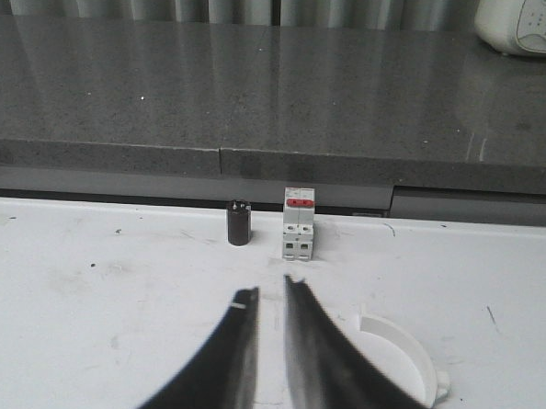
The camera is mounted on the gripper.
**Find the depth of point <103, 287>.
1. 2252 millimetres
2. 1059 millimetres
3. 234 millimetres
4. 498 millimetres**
4. 498 millimetres

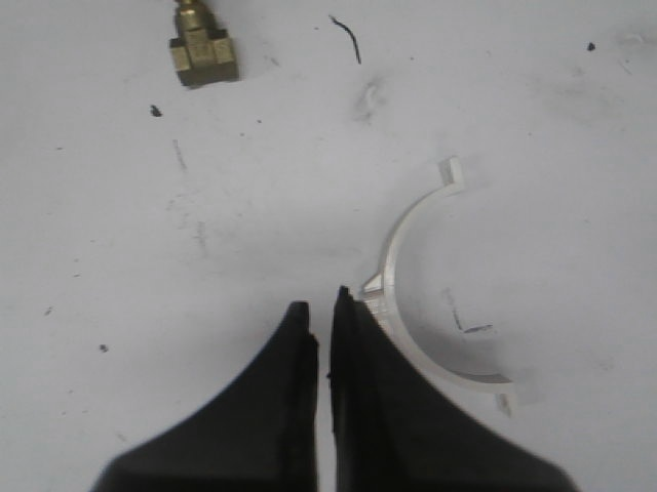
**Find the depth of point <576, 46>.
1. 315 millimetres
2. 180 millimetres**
1. 315 millimetres

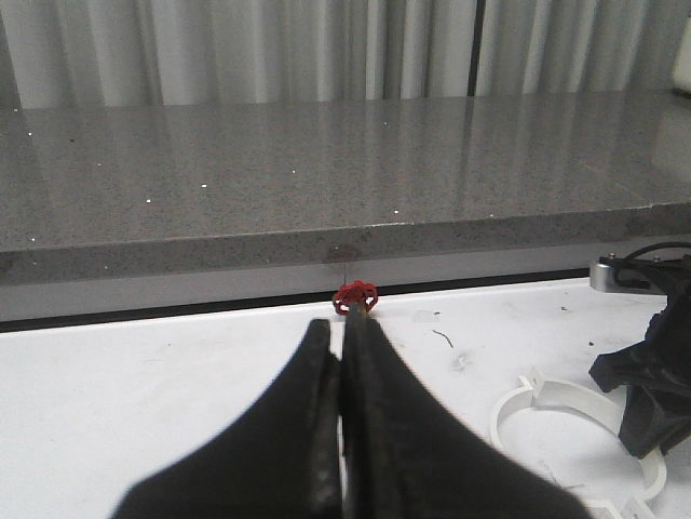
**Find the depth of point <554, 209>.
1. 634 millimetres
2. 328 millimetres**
1. 634 millimetres

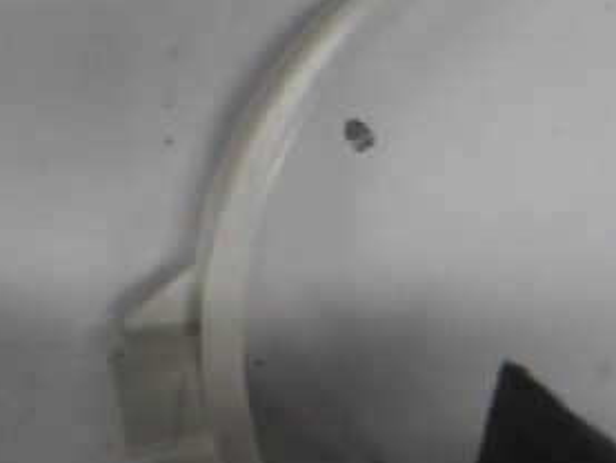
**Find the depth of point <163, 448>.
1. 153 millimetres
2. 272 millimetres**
1. 153 millimetres

